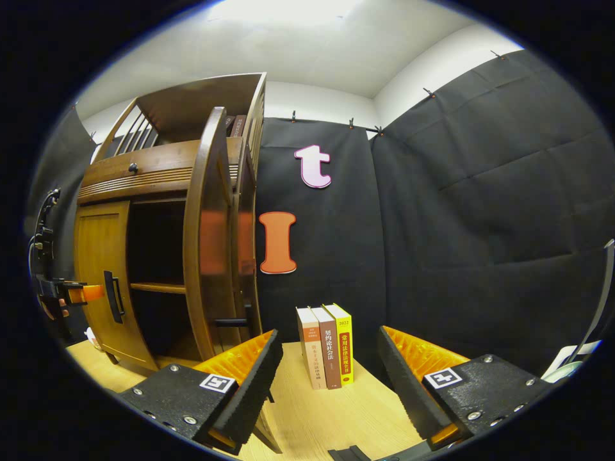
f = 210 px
Input: Let me know the depth of the black cloth wall at (491, 223).
A) 48.6 centimetres B) 22.6 centimetres
Output: A
Input: Tell me whether the spot at (261, 192) is closer to the camera than the spot at (319, 81).
A) Yes B) No
Output: A
Input: Report the depth value at the spot at (279, 266).
A) 95.6 centimetres B) 65.2 centimetres
Output: A
Input: How do the spot at (491, 285) and the spot at (367, 278) compare, which is closer to the camera?
A) the spot at (491, 285) B) the spot at (367, 278)
Output: A
Input: How far does the spot at (400, 370) lie from the point of view of this shot?
A) 15.7 centimetres B) 32.4 centimetres C) 7.6 centimetres
Output: C
Input: dist the black cloth wall at (491, 223) to the spot at (491, 285)?
A) 43.8 centimetres B) 13.7 centimetres C) 24.5 centimetres
Output: C
Input: Between the spot at (261, 192) and the spot at (319, 81), how far is it?
A) 51.0 centimetres B) 108.7 centimetres C) 231.8 centimetres
Output: C
Input: How far does the camera sit from the spot at (431, 322)?
A) 68.2 centimetres B) 500.1 centimetres C) 132.5 centimetres D) 257.4 centimetres
Output: A
